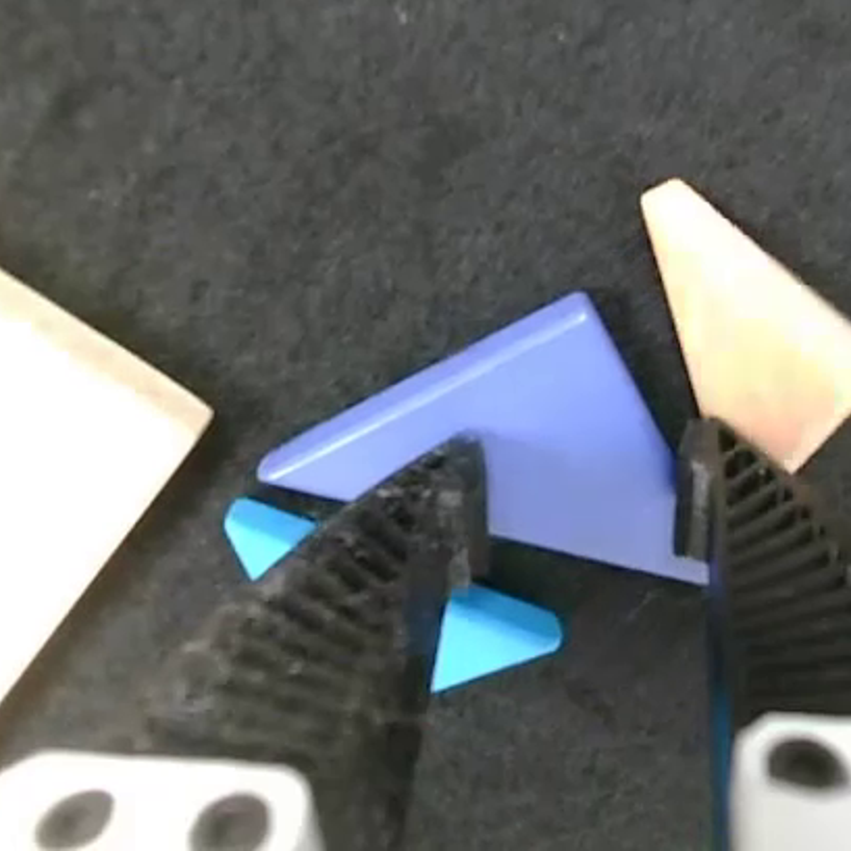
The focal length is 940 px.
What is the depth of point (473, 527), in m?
0.119
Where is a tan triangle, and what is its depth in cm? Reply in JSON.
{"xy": [758, 321], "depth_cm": 12.0}
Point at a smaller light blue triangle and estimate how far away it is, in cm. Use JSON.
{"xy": [485, 629], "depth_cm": 13.1}
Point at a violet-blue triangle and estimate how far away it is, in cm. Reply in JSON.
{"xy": [517, 425], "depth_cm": 12.5}
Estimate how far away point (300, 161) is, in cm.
11.7
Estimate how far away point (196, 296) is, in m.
0.121
